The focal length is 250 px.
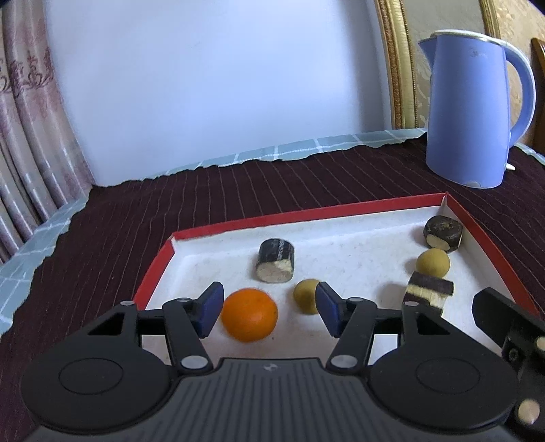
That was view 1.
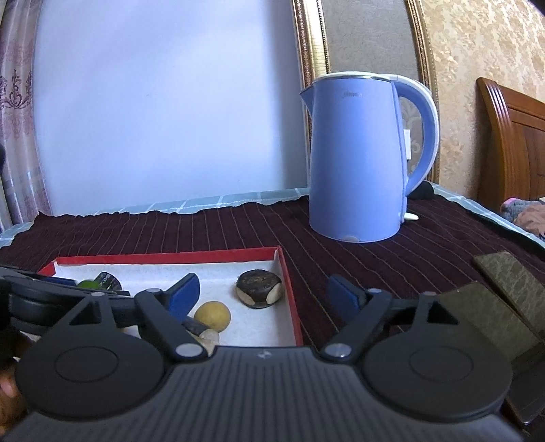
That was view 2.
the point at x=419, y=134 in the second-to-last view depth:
19.2 in
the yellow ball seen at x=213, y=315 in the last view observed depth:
7.5 in
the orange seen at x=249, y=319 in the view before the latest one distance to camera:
6.8 in
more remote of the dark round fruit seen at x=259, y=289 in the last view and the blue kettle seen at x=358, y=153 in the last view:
the blue kettle
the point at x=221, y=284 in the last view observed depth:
10.5 in
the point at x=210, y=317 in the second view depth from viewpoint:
7.4 in
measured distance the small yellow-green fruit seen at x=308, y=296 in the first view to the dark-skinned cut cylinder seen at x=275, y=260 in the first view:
1.7 in
